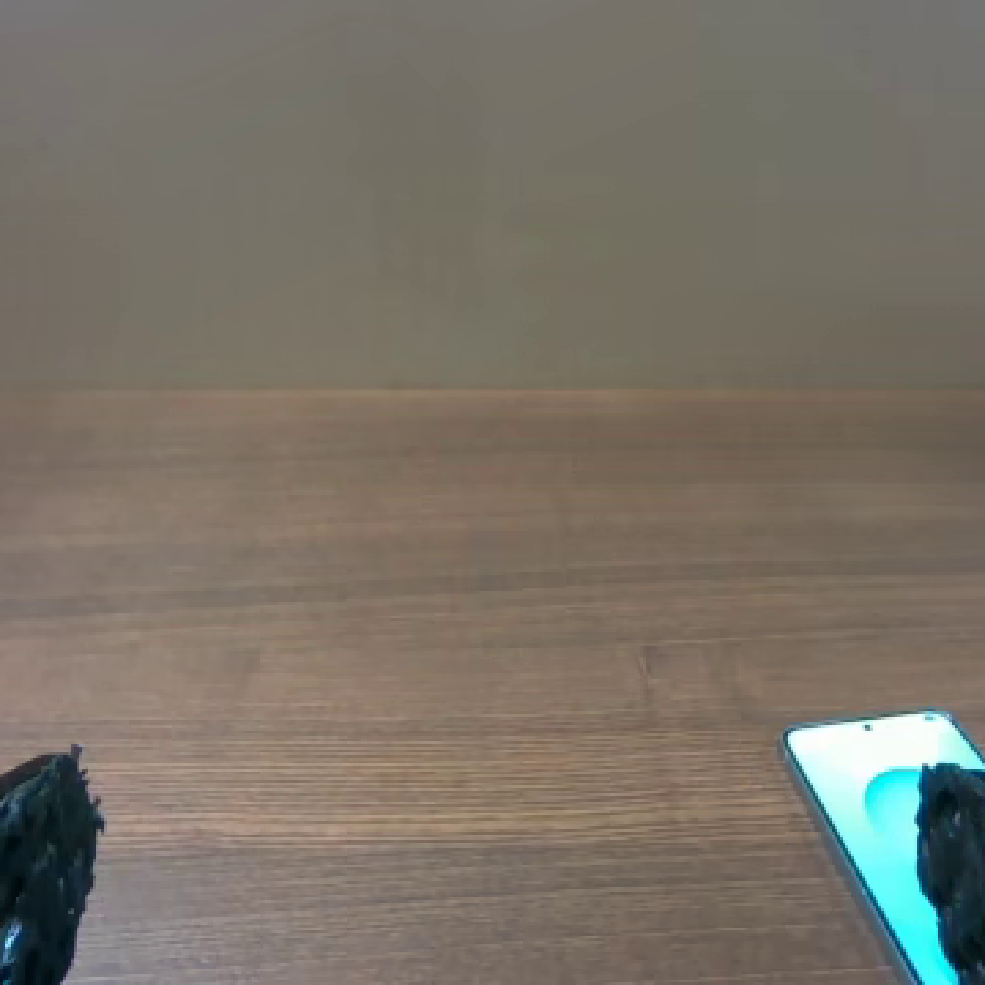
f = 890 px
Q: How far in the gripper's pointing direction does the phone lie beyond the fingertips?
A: About 0.176 m, forward only.
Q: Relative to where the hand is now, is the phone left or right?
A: Right.
